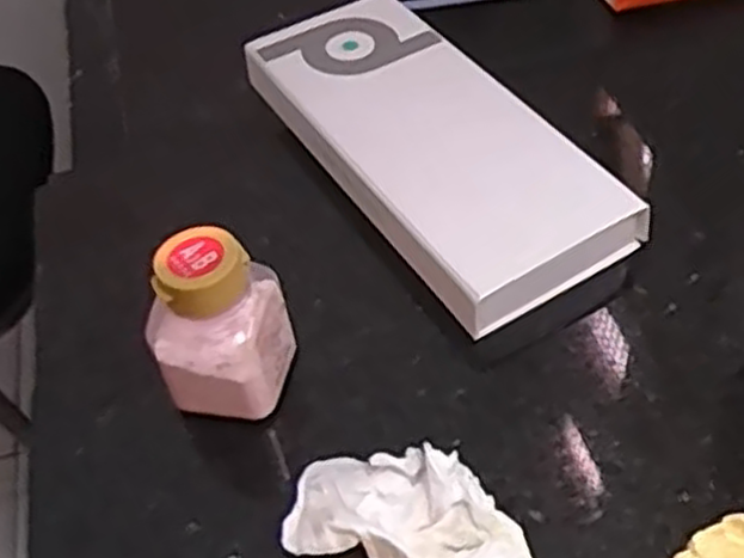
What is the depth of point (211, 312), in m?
0.316
